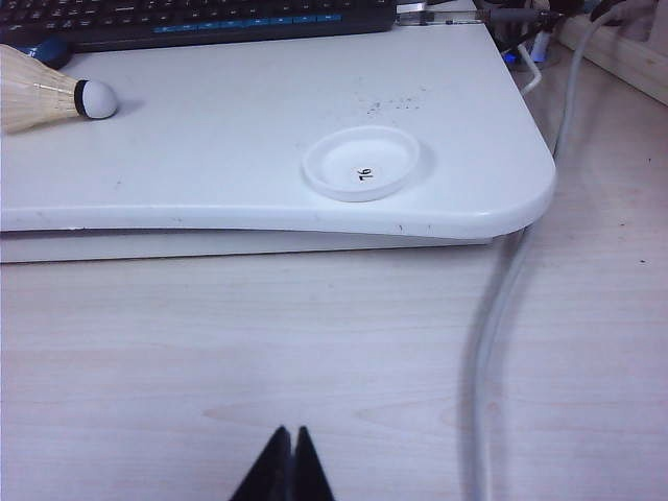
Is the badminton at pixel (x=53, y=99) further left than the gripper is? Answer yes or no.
yes
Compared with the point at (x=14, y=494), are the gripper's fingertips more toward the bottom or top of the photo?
top
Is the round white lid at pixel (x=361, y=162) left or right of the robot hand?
right
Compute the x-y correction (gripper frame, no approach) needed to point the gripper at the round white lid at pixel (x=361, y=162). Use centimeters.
right: 1.7, down: 2.1
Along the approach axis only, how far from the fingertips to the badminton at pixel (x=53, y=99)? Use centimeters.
27.7
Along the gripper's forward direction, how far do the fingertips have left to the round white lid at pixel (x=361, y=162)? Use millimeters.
203
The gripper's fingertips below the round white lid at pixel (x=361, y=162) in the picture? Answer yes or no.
yes
